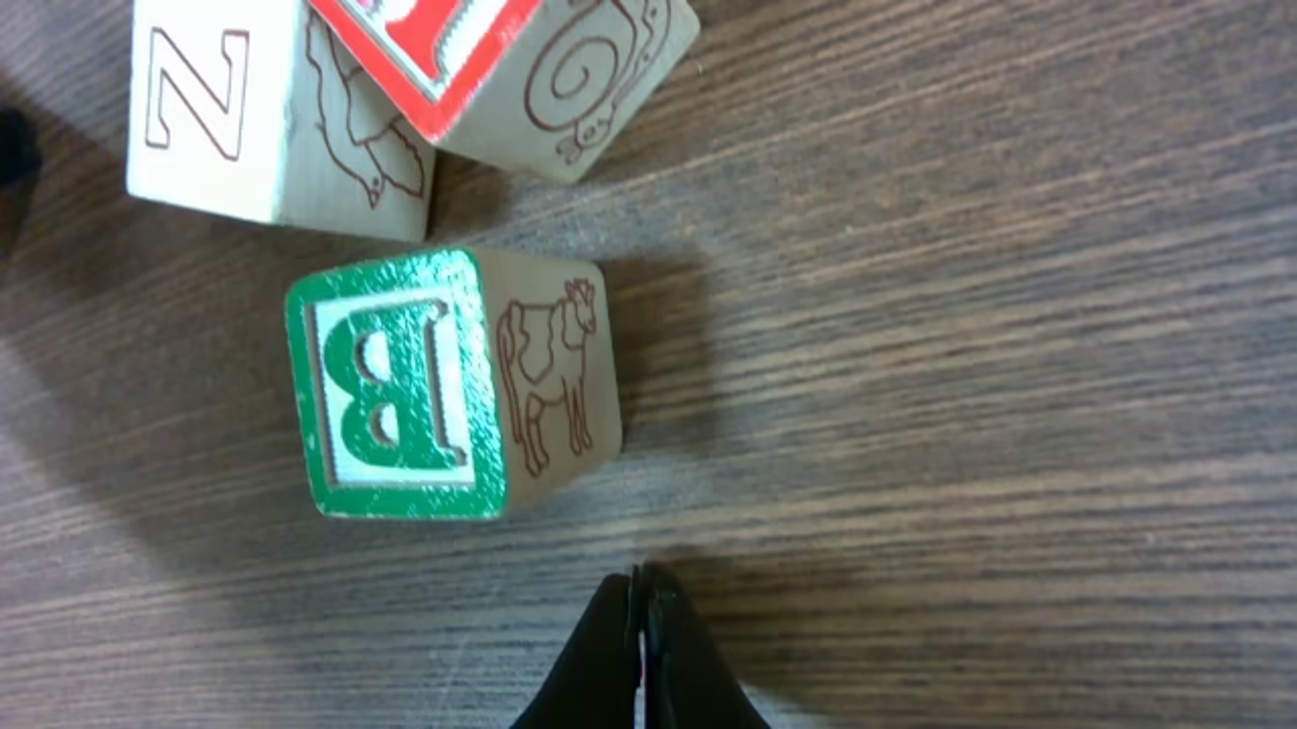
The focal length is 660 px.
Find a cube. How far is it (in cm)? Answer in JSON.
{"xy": [452, 343], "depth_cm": 7.1}
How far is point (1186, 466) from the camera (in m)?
0.071
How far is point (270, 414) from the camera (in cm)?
12.5
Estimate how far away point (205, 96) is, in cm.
8.2
